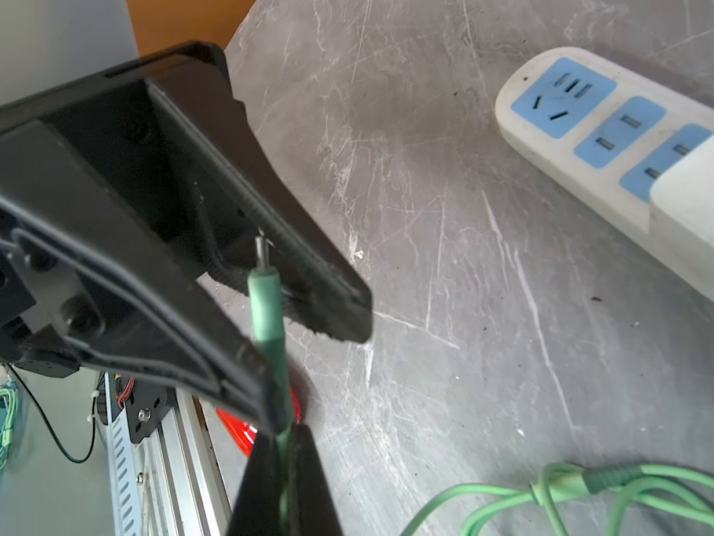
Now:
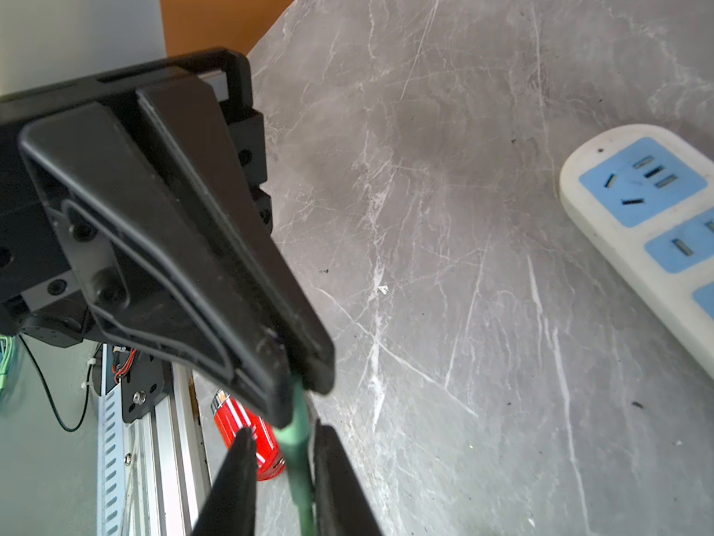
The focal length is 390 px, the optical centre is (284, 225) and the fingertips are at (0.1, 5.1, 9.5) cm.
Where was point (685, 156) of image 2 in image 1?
[596, 66]
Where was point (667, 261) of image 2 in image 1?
[594, 159]
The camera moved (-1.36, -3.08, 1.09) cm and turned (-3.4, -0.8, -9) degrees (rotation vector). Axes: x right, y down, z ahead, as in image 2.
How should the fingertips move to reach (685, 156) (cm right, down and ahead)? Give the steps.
In image 1: (596, 66)
Lens distortion: small, but non-square pixels can throw off triangulation
Estimated depth ≈ 17.6 cm
Right of the camera ≈ 18.2 cm
Down from the camera ≈ -2.9 cm
Offset = (right, down, depth) − fingertips = (18.2, -2.9, 17.6) − (0.1, 5.1, 9.5) = (18.1, -8.0, 8.1) cm
Between the fingers? no
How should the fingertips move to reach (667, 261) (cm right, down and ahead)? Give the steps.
In image 1: (594, 159)
Lens distortion: small, but non-square pixels can throw off triangulation
Estimated depth ≈ 16.7 cm
Right of the camera = (x − centre x) × depth / focal length = (667 − 284) × 16.7 / 390 = 16.4 cm
Down from the camera = (y − centre y) × depth / focal length = (261 − 225) × 16.7 / 390 = 1.5 cm
Offset = (right, down, depth) − fingertips = (16.4, 1.5, 16.7) − (0.1, 5.1, 9.5) = (16.3, -3.6, 7.2) cm
Between the fingers? no
